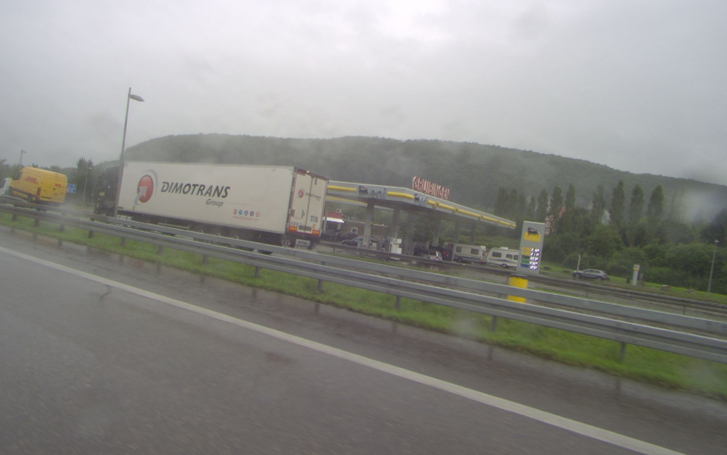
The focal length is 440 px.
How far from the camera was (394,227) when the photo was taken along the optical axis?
4423cm

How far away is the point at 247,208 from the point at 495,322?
1497 centimetres

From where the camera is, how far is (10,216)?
64.0ft

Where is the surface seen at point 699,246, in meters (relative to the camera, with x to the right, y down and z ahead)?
(60.62, 3.31, 80.10)

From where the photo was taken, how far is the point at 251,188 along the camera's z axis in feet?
67.8

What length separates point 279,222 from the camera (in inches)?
771

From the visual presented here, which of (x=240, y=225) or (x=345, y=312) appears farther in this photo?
(x=240, y=225)

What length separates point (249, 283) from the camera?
10.2 meters

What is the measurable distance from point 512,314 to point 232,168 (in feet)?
56.0

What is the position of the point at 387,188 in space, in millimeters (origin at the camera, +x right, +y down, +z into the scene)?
(1880, -2965, 34958)

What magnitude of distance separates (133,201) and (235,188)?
8.48 meters

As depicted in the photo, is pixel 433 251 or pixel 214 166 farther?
pixel 433 251

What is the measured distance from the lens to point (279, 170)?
19.8 m

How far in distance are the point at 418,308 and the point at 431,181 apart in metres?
30.6

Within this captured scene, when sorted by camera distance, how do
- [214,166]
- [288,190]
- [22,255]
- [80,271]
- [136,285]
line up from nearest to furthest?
[136,285] < [80,271] < [22,255] < [288,190] < [214,166]

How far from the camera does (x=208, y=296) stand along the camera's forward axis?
795cm

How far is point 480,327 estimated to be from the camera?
811cm

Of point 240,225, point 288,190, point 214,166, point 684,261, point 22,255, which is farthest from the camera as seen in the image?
point 684,261

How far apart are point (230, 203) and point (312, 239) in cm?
438

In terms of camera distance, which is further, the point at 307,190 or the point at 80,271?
the point at 307,190

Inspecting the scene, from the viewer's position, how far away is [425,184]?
129ft

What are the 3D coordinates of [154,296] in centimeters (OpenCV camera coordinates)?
(-355, 113, 737)

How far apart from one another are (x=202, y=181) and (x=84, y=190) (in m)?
65.6
